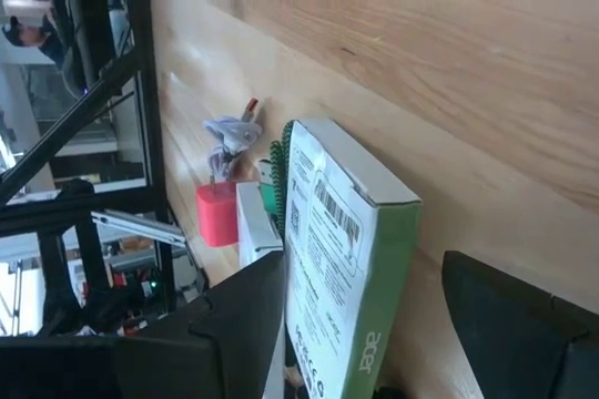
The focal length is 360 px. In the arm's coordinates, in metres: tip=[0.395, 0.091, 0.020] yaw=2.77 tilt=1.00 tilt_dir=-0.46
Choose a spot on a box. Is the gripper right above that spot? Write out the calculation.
Box: at (330, 255)
Spot straight below the gripper: (365, 263)
Gap right in the picture ≈ -0.021 m
Gap up in the picture ≈ -0.005 m (measured parallel to the ground, though from here the point appears above the landing spot)
Picture right, in the arm's axes = (cos(yaw), sin(yaw)) = (cos(2.77), sin(2.77)) = (-0.932, 0.363)
Picture up, in the arm's axes = (-sin(yaw), cos(yaw)) = (-0.363, -0.932)
Move = gap right × picture right + gap up × picture up = -0.021 × (-0.932, 0.363) + (-0.005) × (-0.363, -0.932) = (0.021, -0.003) m
Goal = tip + move = (0.395, 0.091) + (0.021, -0.003) = (0.416, 0.088) m
Length of the move = √(0.021² + (-0.003)²) = 0.021 m
Lined up (within 0.02 m)? 0.021 ≥ 0.02, so no
